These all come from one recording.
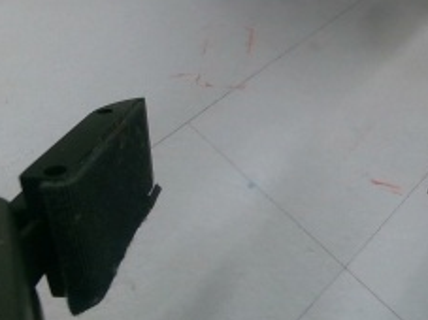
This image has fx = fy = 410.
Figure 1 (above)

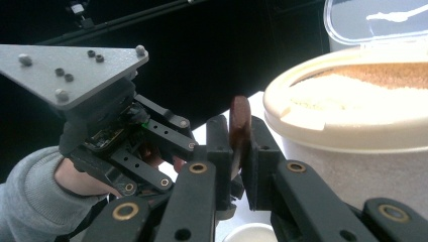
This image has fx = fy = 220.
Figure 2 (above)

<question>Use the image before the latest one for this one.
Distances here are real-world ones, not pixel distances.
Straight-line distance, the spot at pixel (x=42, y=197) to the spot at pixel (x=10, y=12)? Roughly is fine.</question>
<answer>0.19 meters</answer>
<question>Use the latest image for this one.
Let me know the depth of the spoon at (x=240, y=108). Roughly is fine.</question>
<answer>0.09 meters</answer>
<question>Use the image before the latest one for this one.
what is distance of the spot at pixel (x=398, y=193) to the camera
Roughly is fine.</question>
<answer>0.17 meters</answer>
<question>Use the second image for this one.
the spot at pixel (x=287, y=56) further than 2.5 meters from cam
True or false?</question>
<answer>False</answer>
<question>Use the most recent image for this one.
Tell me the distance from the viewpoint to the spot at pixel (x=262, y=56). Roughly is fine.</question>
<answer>1.50 meters</answer>
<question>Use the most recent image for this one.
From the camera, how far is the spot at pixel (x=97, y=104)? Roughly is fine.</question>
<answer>0.16 meters</answer>
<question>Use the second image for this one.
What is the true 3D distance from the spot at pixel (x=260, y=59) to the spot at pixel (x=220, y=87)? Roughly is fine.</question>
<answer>0.37 meters</answer>
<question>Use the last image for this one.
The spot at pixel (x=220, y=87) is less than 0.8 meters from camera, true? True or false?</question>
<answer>False</answer>
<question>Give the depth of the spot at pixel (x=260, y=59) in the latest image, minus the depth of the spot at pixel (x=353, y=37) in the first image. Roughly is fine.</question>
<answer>1.30 meters</answer>
